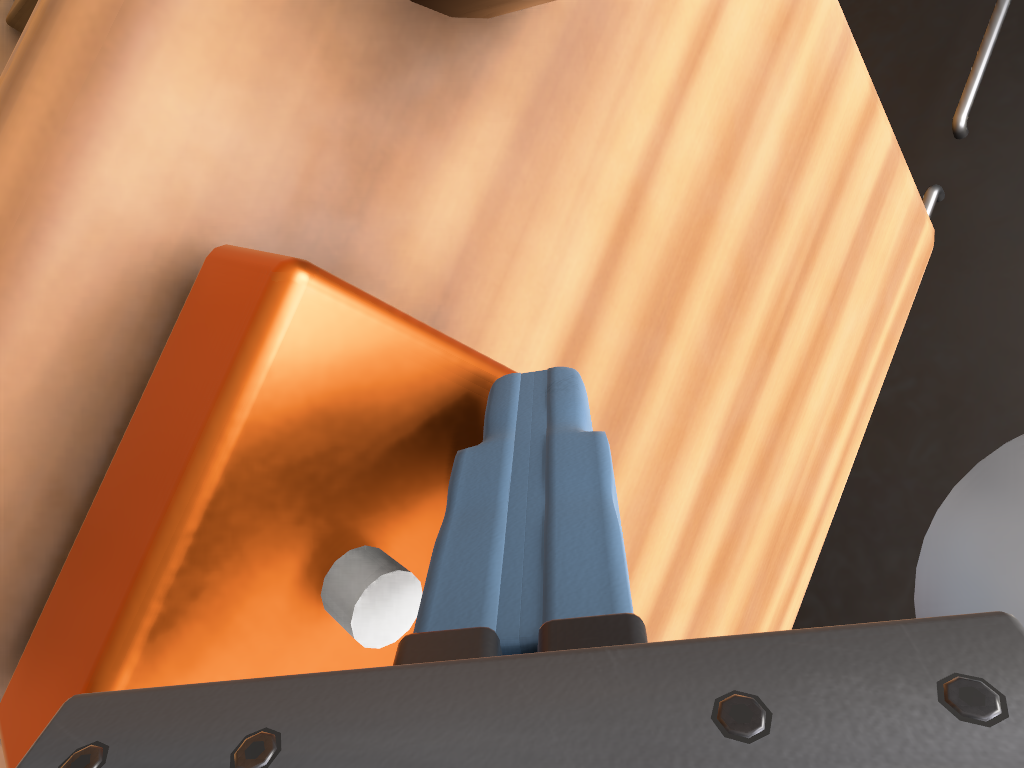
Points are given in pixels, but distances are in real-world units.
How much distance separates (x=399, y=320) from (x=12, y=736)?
106mm

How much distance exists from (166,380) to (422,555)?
0.07m

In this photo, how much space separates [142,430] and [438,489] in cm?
6.1

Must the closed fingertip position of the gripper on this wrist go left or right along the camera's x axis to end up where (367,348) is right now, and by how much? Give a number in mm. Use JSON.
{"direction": "left", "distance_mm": 35}

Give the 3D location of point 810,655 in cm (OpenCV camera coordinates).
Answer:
(2.6, 2.4, 5.9)

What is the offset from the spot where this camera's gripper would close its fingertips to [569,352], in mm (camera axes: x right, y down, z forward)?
(13, -21, 90)

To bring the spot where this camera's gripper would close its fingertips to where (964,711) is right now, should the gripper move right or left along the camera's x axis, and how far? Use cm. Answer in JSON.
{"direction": "right", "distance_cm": 2.8}

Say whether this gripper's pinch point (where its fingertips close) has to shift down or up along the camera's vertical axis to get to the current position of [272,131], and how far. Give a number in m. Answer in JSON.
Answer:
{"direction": "up", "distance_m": 0.068}

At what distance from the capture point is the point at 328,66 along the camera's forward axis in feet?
0.53

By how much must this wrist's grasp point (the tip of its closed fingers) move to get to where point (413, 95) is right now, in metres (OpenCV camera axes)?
(-0.034, -0.086, 0.027)

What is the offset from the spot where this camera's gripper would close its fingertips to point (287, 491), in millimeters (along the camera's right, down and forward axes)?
(-49, 11, -28)

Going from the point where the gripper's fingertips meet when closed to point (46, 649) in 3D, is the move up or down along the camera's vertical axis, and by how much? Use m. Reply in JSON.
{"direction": "down", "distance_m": 0.042}

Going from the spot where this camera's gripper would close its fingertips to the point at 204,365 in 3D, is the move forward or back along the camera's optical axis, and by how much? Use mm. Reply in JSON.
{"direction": "back", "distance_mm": 29}

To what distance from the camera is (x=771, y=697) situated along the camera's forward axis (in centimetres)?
5.7

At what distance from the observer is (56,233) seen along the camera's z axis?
13.5cm

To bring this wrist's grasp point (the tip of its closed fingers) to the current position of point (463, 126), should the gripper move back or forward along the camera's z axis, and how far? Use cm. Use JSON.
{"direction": "forward", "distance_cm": 3.9}

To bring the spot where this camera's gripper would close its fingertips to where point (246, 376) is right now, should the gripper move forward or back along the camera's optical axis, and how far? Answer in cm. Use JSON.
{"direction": "back", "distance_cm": 3.7}

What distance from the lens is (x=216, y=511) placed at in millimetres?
117

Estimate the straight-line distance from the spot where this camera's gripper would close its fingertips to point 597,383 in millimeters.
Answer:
108

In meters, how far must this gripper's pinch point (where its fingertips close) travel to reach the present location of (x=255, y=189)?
0.09
